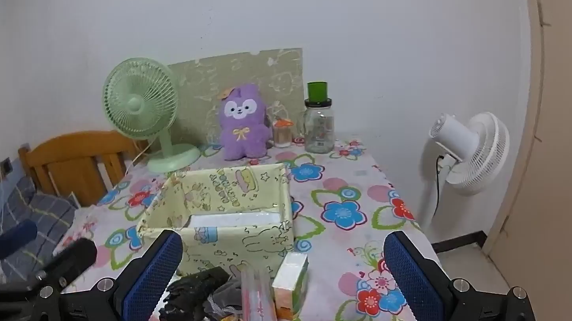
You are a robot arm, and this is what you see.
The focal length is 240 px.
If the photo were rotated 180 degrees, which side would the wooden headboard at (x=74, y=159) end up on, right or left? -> right
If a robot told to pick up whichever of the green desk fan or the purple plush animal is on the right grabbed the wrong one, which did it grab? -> the green desk fan
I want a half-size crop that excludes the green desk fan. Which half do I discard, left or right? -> left
